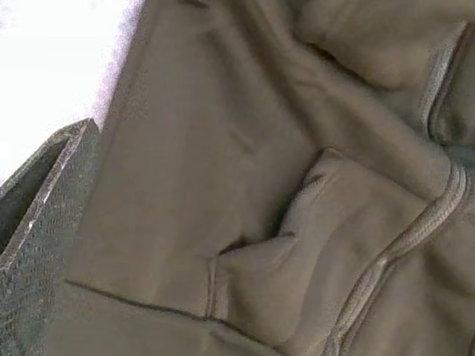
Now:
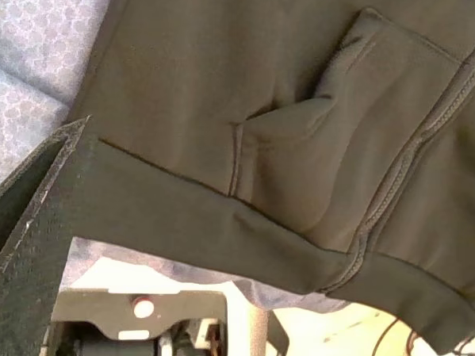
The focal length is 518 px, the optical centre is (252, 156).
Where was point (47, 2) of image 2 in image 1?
out of view
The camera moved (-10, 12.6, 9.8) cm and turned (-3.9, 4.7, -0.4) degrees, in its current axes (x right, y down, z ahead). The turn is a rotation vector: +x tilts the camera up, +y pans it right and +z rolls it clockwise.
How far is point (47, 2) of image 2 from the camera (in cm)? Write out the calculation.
In image 1: out of view, so can't triangulate
Depth ≈ 20.0 cm
